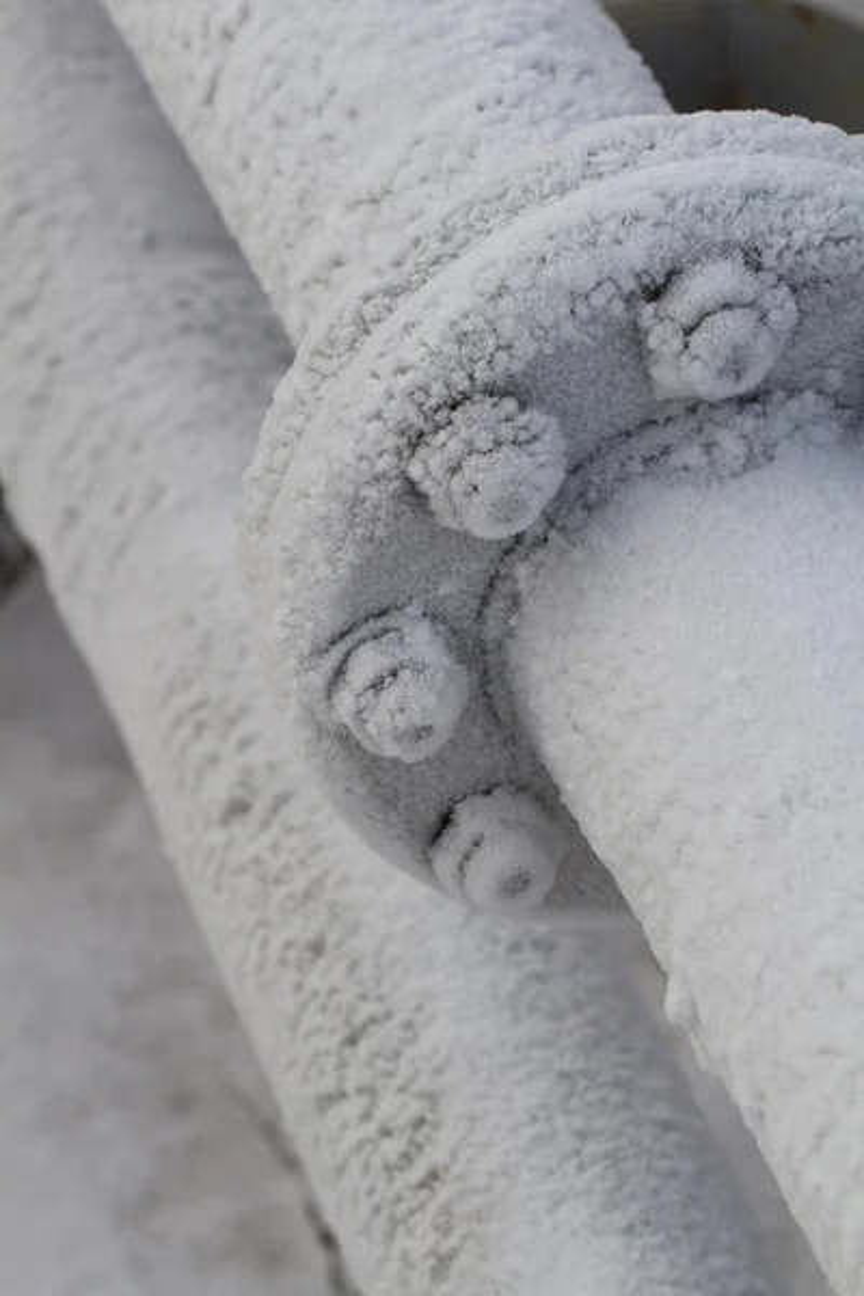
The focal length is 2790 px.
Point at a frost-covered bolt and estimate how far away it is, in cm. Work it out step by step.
Location: (716, 329)
Endpoints: (651, 374), (785, 286)
Size in pixels = sqrt((785 - 651)^2 + (374 - 286)^2) = 160 px
Physical size ≈ 3.6 cm
Distance from the camera = focal length * physical size / size in pixels = 2790 * 3.6 / 160 = 62.8 cm
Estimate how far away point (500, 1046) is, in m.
0.798
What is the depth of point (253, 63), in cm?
74.0
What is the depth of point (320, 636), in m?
0.664
